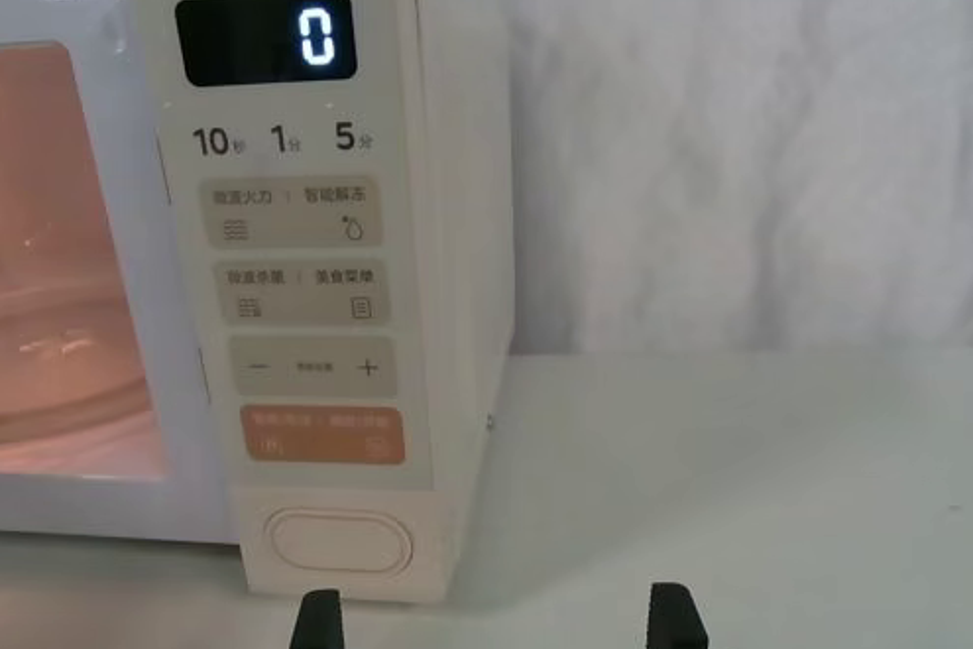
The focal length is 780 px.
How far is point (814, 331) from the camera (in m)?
0.59
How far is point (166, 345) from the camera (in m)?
0.27
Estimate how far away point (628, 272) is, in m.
0.58
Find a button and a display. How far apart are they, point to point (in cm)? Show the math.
Button: pixel (343, 539), depth: about 28.8 cm
Display: pixel (270, 38), depth: about 21.8 cm
Difference across the image: about 15.9 cm
Depth difference = 28.8 - 21.8 = 7.0 cm
Distance = sqrt(difference across the image^2 + depth difference^2) = sqrt(15.9^2 + 7.0^2) = 17.4 cm
